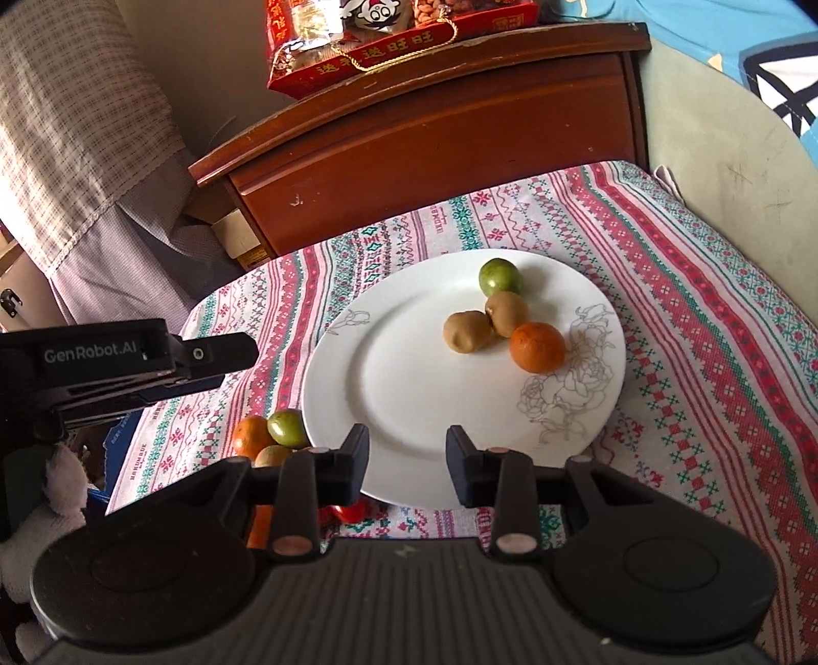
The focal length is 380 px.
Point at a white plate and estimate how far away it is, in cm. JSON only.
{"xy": [384, 370], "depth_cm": 25.2}
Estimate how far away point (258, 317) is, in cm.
38.1
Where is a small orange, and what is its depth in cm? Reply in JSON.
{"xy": [535, 345], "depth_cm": 19.3}
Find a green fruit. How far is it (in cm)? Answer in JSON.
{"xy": [498, 273], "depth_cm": 24.5}
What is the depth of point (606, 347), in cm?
19.5
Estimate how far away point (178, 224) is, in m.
0.519
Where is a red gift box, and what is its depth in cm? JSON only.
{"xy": [316, 77], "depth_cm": 46.0}
